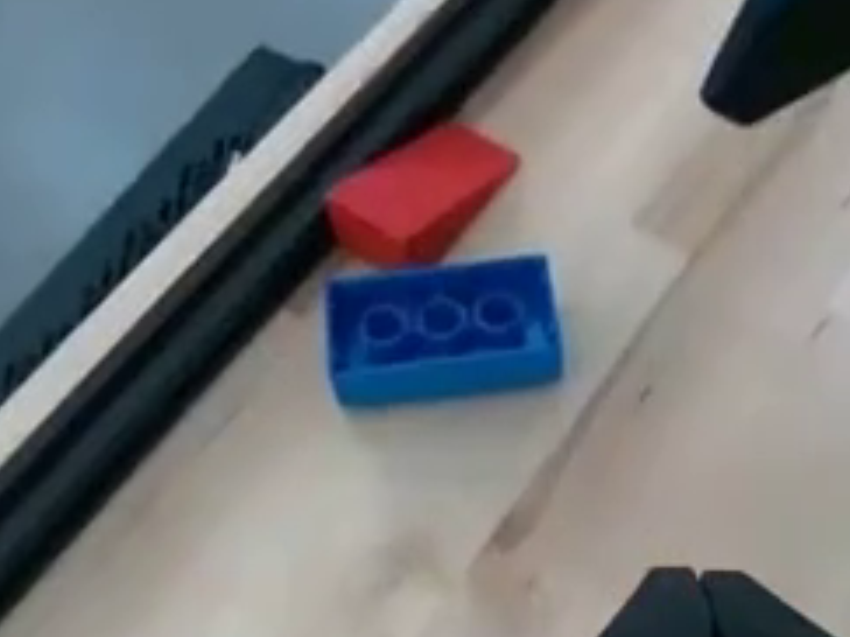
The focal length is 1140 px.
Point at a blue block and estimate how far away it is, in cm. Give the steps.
Pixel: (438, 330)
Edges: (326, 345), (559, 319)
Size in the image = sqrt((559 - 326)**2 + (345 - 319)**2) = 234 px
Actual size ~ 6.6 cm
Depth = focal length * actual size / size in the image = 1140 * 6.6 / 234 = 32.2 cm
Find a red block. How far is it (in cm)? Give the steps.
Pixel: (411, 201)
Edges: (386, 157), (460, 232)
Size in the image = sqrt((460 - 386)**2 + (232 - 157)**2) = 105 px
Actual size ~ 3.2 cm
Depth = focal length * actual size / size in the image = 1140 * 3.2 / 105 = 34.7 cm
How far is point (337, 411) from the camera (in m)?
0.327
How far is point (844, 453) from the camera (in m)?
0.326
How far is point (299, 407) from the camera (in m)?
0.327
